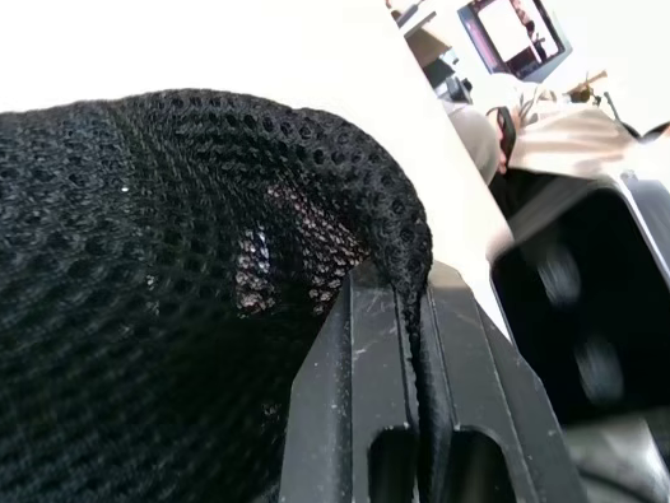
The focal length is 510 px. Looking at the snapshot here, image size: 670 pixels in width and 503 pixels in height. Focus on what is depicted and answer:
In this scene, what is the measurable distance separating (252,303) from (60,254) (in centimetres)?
3.2

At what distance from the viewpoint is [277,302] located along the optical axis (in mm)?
93

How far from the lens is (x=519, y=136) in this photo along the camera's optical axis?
0.983 metres

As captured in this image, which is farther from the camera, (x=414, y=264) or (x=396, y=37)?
(x=396, y=37)

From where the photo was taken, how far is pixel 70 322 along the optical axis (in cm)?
7.0

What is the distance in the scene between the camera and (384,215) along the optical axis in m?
0.078

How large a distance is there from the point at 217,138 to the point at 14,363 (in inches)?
1.96

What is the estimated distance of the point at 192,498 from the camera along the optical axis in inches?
3.04

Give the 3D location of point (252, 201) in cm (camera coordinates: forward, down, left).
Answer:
(9.7, -1.0, 1.6)

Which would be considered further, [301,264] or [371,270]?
[301,264]

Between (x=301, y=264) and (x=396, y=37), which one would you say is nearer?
(x=301, y=264)

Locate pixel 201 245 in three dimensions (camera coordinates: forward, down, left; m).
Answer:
(0.086, -0.001, 0.023)

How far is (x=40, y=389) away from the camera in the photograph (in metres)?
0.073

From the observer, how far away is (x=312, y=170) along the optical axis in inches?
3.50

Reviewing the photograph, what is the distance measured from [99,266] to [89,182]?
0.015 metres

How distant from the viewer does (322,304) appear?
0.100 m

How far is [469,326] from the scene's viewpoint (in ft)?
0.222

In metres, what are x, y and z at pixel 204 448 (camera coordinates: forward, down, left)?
(0.081, 0.032, 0.021)

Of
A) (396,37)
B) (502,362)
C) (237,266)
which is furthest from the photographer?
(396,37)

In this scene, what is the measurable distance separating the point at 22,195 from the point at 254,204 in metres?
0.038

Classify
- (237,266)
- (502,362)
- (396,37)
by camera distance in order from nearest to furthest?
(502,362)
(237,266)
(396,37)

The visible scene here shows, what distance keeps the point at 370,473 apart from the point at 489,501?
0.014m
